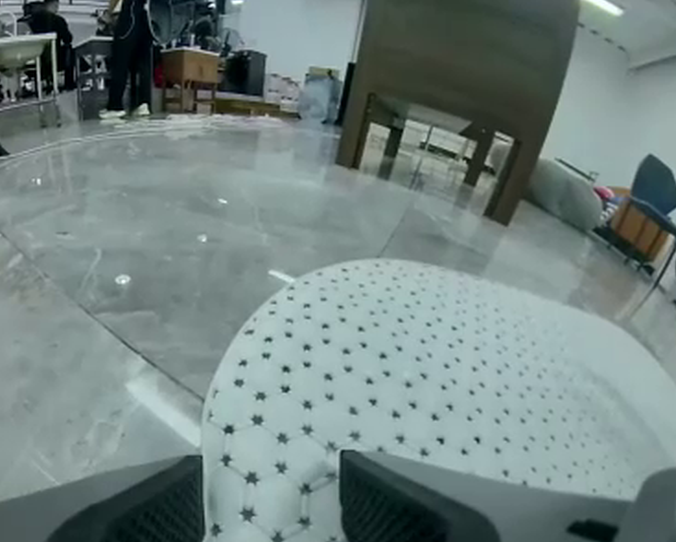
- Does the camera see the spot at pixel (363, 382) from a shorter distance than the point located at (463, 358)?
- yes
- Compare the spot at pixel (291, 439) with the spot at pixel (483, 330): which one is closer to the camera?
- the spot at pixel (291, 439)
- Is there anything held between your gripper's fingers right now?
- No, my gripper's fingers are open and nothing is held between them.
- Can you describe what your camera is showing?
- I see a white surface dotted with small dark star-shaped marks close in front of my gripper, with a shiny grey floor, a tall brown piece of furniture, and a cluttered room with people in the background.
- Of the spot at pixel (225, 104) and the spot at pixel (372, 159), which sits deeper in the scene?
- the spot at pixel (225, 104)
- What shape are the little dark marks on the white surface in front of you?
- Small stars
